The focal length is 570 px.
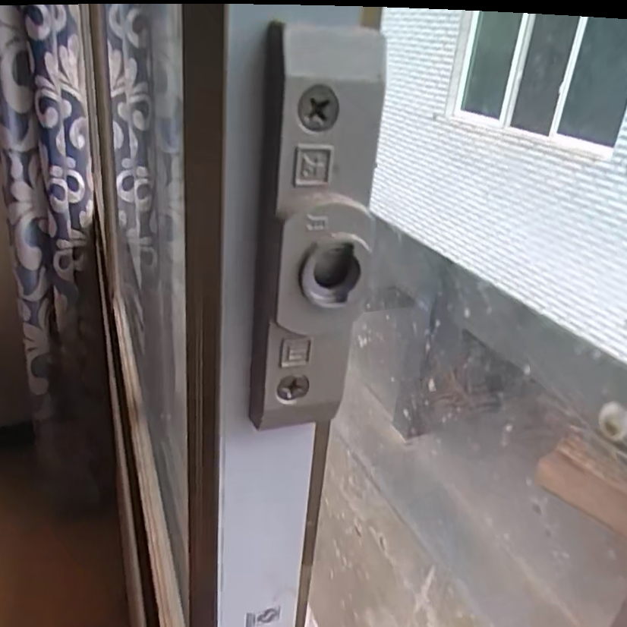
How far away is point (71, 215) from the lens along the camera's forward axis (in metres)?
1.397

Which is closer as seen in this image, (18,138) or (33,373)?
(18,138)

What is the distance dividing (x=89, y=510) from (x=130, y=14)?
1.320 meters

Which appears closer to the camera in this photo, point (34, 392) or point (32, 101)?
point (32, 101)

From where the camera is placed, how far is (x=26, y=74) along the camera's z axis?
121.7cm

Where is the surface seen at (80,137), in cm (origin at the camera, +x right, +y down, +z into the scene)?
(-52.8, -40.0, 130.2)

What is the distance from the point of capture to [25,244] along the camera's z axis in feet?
4.589

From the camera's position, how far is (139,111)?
1.286 metres

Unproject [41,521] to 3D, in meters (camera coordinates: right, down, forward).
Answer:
(-0.807, 0.615, 1.701)

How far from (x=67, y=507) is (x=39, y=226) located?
857 millimetres

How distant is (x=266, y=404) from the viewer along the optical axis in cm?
13.2

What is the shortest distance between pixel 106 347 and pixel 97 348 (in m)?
0.036

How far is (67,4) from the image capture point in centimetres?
112.5

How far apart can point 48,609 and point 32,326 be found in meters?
0.763

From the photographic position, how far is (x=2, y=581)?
1607 millimetres

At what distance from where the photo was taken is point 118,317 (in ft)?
3.155

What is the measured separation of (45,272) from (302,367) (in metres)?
1.475

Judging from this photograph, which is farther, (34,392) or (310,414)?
(34,392)

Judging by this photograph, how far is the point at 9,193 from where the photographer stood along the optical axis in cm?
133.1

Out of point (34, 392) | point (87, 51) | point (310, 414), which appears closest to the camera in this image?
point (310, 414)

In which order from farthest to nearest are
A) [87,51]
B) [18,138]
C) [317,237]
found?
[18,138] → [87,51] → [317,237]

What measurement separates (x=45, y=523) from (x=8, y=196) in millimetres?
961

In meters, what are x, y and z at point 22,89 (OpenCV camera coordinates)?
(-0.634, -0.487, 1.250)
